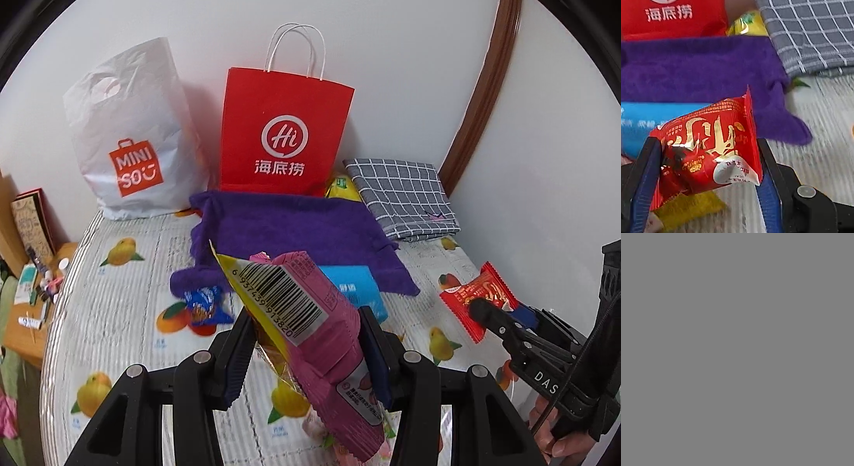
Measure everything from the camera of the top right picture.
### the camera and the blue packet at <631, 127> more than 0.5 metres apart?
no

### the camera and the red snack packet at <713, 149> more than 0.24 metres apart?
no

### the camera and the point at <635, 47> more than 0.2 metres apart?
yes

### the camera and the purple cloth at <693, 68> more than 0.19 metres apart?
yes

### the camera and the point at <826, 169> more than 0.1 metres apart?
yes

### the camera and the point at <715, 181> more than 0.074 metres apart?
yes

